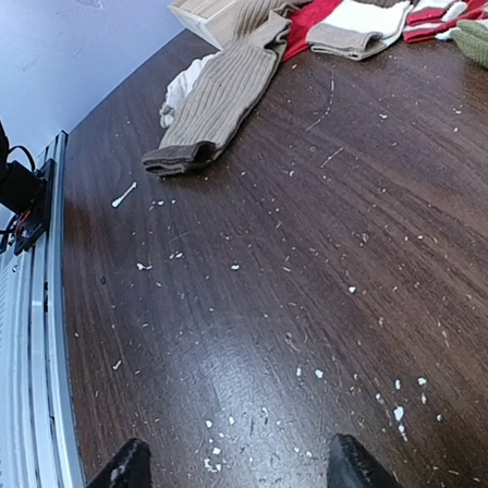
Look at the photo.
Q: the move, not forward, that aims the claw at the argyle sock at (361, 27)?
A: 10cm to the right / 16cm up
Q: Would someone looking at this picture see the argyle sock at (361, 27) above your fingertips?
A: yes
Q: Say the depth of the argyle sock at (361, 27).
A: 25cm
